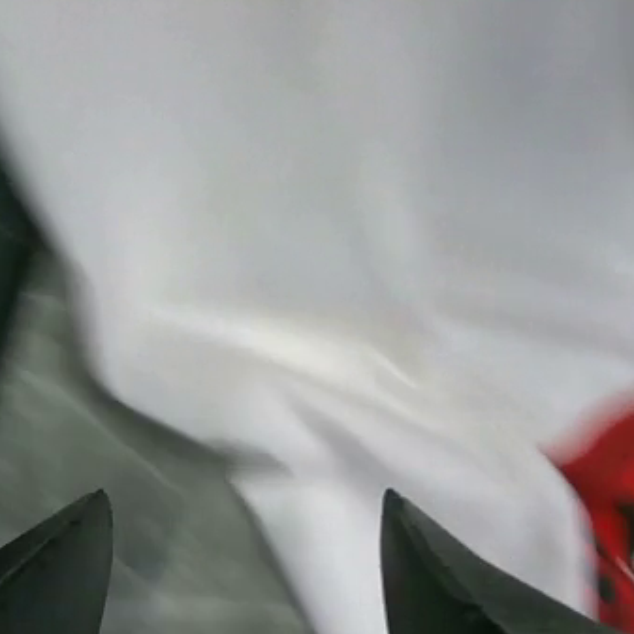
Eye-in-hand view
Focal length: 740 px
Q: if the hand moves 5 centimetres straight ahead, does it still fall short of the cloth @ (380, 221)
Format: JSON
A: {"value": true}
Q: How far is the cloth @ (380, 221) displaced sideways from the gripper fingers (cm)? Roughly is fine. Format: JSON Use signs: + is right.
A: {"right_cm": 4}
